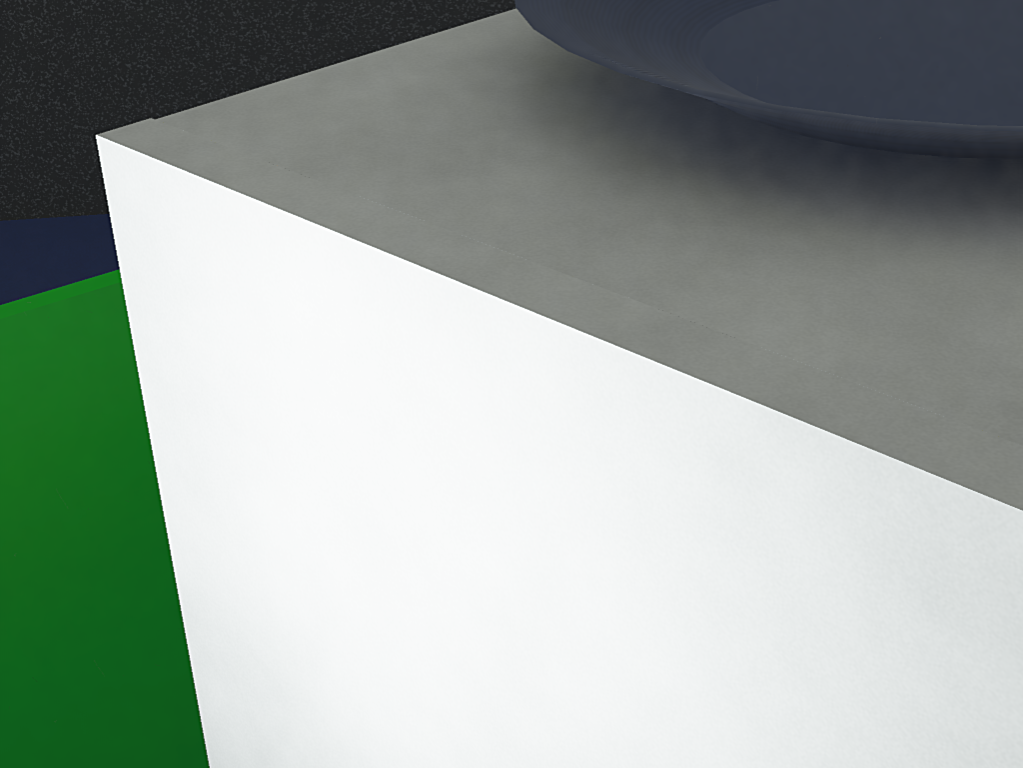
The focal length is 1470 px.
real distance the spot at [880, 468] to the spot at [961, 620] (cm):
2.7
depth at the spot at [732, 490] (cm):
25.4
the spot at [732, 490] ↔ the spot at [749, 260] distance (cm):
5.8
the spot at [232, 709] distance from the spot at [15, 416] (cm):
61.2
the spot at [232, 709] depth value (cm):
44.3
